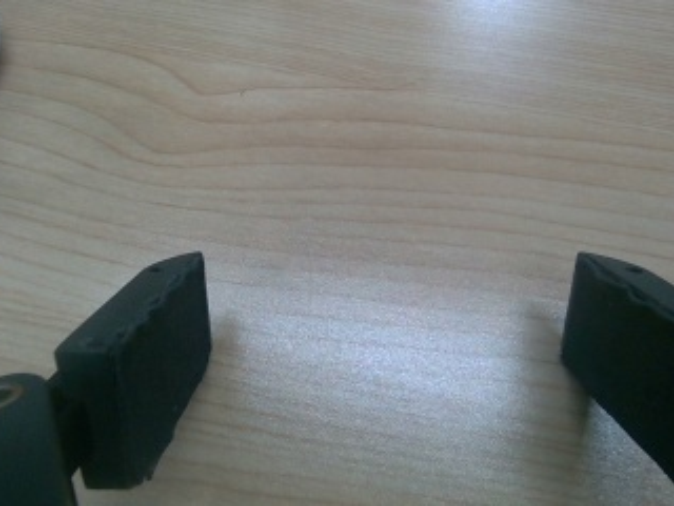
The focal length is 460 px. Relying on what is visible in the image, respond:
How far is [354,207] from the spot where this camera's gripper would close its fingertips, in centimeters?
2.3

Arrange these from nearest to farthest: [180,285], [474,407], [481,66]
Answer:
[180,285] → [474,407] → [481,66]

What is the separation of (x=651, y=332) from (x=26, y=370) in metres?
0.12

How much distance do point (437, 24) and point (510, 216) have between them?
80 millimetres

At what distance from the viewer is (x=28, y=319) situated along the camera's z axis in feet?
0.36

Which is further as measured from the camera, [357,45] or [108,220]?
[357,45]

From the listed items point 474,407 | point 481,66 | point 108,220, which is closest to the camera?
point 474,407

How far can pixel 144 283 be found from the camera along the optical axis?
7.8 centimetres

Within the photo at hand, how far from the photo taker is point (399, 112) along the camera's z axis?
139mm

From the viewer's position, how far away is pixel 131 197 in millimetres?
126

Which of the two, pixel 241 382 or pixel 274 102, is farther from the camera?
pixel 274 102

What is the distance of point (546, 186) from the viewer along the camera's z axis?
0.413ft

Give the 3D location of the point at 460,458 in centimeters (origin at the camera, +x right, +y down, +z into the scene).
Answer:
(2.6, 4.3, 9.4)

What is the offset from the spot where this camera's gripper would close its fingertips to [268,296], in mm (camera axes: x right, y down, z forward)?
(-28, 4, 0)

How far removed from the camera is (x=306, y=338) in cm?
10.7

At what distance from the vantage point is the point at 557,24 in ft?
0.52

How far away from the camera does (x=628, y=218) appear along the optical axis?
0.12 meters

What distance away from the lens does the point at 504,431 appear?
0.317 ft

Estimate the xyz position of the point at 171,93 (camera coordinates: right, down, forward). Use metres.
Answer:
(-0.052, -0.050, 0.145)

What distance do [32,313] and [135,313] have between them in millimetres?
61

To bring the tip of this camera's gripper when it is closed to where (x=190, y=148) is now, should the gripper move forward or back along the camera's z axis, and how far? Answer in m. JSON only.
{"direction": "forward", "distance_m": 0.022}

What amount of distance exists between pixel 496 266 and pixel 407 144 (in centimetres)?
4.4

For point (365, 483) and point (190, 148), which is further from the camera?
point (190, 148)

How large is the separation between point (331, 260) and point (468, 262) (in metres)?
0.04

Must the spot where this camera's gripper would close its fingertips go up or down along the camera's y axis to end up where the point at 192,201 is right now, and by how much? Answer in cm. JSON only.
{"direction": "up", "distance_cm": 2.0}

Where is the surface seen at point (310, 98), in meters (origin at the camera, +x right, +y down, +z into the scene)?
(-0.008, -0.048, 0.143)

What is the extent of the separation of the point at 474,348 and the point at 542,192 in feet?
0.17
